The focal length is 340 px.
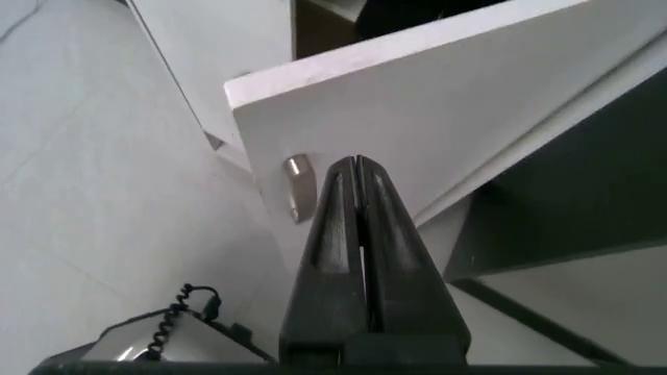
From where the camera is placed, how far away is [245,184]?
999 mm

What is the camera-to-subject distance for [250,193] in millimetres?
997
